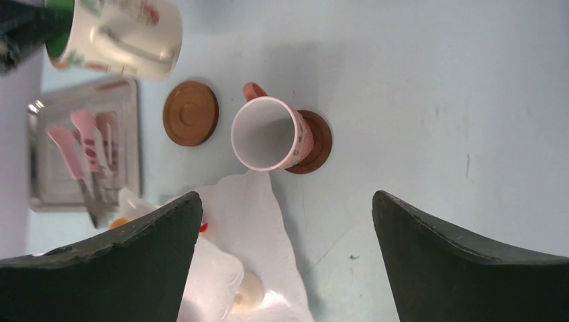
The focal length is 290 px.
**Is pixel 454,185 less than 50 cm out from the lens? Return a boolean.**
true

**dist the grey metal tray located at 128,106 to the pink mug located at 266,133? A rough figure will do.**
The distance is about 33 cm.

**which one closer to camera, pixel 441,241 or pixel 503,81?**
Pixel 441,241 is in front.

**What's the camera's distance to the grey metal tray located at 128,106? A rough figure will do.**
The grey metal tray located at 128,106 sits about 55 cm away.

**Does the camera see the pink mug located at 266,133 at a greater distance than the free coaster located at 192,113? Return a boolean.**
false

**delta depth pixel 235,247 vs pixel 474,69? A rough figure will do.**
Pixel 235,247 sits 11 cm further back.

**need distance the free coaster located at 192,113 to the brown coaster located at 318,143
A rough figure will do.**
About 23 cm, straight-line.

